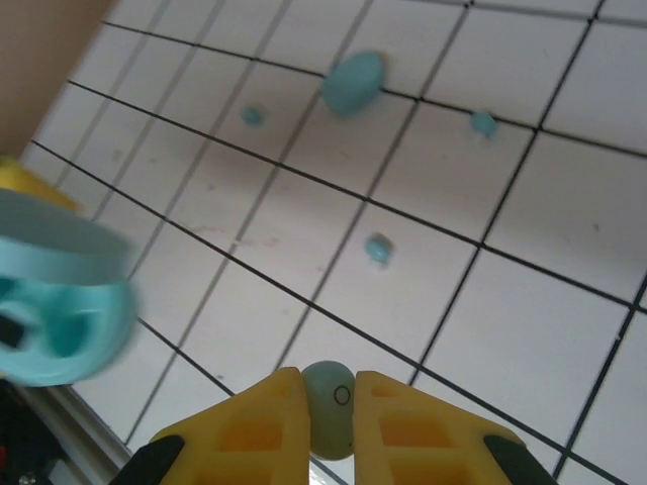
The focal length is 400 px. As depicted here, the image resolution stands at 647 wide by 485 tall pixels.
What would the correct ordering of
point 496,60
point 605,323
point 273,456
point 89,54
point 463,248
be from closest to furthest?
point 273,456, point 605,323, point 463,248, point 496,60, point 89,54

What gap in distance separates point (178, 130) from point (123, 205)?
4.17 inches

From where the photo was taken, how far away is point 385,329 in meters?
0.30

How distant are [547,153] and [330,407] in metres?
0.29

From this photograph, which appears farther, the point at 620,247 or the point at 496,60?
the point at 496,60

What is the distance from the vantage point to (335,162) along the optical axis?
1.189ft

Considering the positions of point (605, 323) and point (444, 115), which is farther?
point (444, 115)

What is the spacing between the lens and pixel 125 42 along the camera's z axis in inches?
21.37

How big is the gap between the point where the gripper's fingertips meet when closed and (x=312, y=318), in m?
0.24

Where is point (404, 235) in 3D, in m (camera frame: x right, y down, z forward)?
(0.065, -0.009, 0.319)

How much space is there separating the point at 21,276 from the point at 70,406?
15.87 inches

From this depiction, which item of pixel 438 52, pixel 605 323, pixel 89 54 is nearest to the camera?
pixel 605 323

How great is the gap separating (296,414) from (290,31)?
0.45 metres

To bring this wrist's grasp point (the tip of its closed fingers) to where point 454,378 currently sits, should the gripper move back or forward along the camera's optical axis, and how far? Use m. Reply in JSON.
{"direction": "forward", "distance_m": 0.184}

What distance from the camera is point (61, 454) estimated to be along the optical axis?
0.39 meters

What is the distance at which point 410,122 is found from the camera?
1.128 feet

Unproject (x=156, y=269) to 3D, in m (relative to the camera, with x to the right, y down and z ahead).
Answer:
(-0.172, 0.023, 0.410)

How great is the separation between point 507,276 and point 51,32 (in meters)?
0.70

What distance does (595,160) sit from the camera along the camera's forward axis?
0.28 meters

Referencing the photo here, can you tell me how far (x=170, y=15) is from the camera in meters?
0.52

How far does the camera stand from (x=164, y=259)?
40.9 cm

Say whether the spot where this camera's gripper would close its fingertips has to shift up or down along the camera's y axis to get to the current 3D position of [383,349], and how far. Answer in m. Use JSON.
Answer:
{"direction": "down", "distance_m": 0.043}

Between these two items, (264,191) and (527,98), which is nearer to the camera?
(527,98)

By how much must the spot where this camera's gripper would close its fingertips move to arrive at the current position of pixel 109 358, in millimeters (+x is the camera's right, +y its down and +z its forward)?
(-63, -2, 21)

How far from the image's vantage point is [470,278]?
0.29m

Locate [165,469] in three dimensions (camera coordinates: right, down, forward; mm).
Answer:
(-22, 31, 55)

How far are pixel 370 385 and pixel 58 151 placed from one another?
1.985 ft
